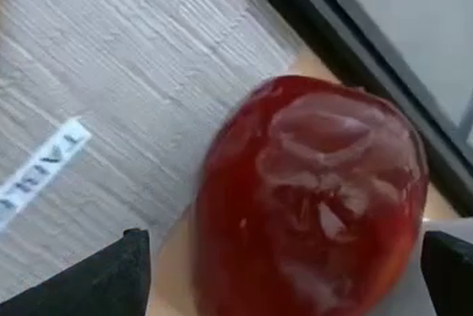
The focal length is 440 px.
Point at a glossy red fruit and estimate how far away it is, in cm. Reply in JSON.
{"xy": [314, 188], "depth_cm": 13.7}
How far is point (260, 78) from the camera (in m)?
0.192
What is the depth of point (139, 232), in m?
0.103
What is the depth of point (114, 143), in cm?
15.6
